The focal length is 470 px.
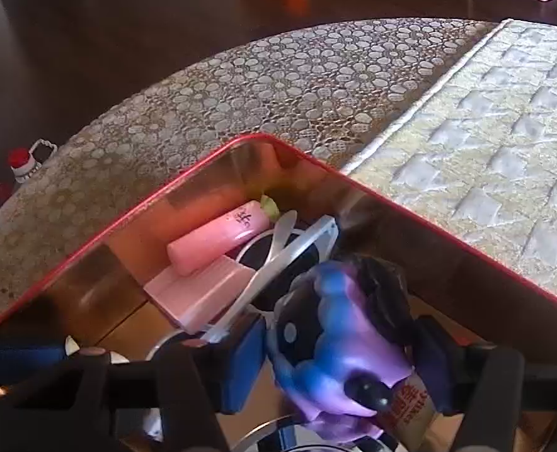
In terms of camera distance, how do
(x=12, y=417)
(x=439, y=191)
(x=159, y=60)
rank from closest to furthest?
(x=12, y=417) → (x=439, y=191) → (x=159, y=60)

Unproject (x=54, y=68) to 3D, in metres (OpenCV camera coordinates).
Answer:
(-0.915, -0.615, 1.660)

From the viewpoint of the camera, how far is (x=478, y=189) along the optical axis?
0.826 ft

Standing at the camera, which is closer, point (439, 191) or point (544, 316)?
point (544, 316)

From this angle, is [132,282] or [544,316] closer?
[544,316]

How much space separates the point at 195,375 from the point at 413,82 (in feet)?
1.030

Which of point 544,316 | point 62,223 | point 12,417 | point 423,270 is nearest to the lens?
point 12,417

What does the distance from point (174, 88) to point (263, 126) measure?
0.105 metres

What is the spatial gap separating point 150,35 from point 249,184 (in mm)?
1668

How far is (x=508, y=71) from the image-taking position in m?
0.328

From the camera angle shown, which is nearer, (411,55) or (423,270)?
(423,270)

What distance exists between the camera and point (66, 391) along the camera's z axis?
0.267 feet

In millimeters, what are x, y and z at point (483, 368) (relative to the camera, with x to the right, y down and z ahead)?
(38, 27, 80)

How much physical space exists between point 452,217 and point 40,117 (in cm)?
153.0

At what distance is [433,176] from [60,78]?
5.558 ft

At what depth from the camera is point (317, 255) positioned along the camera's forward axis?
0.704 feet

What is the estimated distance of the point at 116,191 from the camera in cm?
30.4

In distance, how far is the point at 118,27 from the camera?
1.789 metres

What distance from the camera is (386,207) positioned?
0.581 feet

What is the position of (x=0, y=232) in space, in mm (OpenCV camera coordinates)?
(-203, 6, 299)

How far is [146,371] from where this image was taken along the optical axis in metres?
0.088

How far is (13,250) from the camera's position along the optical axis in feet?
0.931

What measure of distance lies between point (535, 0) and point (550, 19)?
17.1 centimetres
